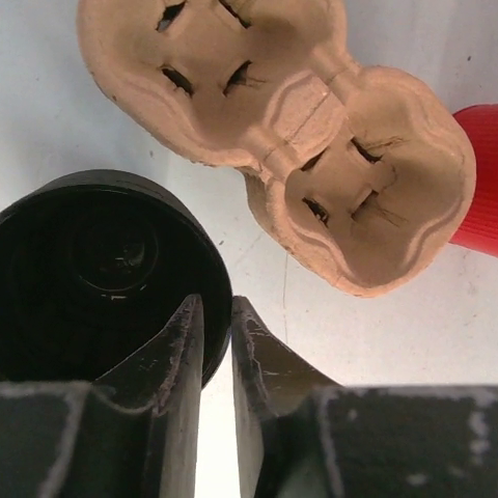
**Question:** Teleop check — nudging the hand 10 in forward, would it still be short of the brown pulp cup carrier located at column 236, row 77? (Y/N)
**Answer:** N

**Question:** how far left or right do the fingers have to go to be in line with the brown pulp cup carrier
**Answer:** right: 0.4 in

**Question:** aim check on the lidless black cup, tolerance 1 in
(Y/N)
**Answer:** N

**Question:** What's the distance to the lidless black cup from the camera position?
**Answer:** approx. 8.8 in

